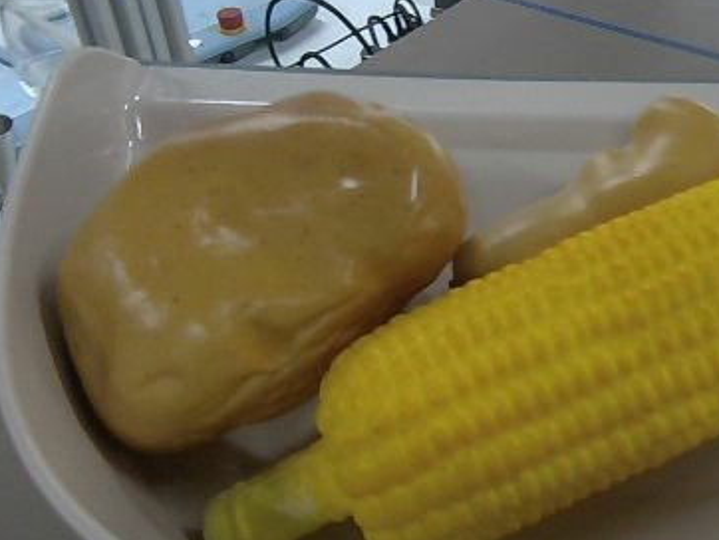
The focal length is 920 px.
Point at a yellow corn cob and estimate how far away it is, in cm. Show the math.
Location: (598, 358)
Opposite edges: (617, 219), (716, 434)
Size in pixels = sqrt((716 - 617)^2 + (434 - 219)^2) = 237 px
Physical size ≈ 4.4 cm
Depth = focal length * physical size / size in pixels = 920 * 4.4 / 237 = 17.1 cm
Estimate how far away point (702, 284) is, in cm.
16.8
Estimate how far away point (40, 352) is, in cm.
18.5
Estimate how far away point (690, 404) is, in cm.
16.7
